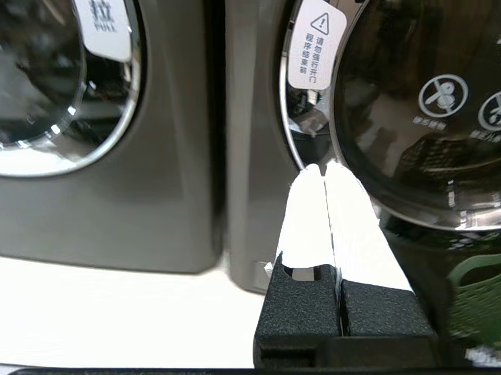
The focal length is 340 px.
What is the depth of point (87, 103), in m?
0.460
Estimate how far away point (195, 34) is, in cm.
42.0
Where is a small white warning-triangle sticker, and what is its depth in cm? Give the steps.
Pixel: (317, 44)
Edges: (291, 39), (336, 51)
Span in pixels = √((336 − 291)² + (51 − 39)²) = 47 px
True span ≈ 5.1 cm
Distance = focal length × true span ÷ span in pixels = 340 × 5.1 ÷ 47 = 36.9 cm
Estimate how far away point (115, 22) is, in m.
0.386
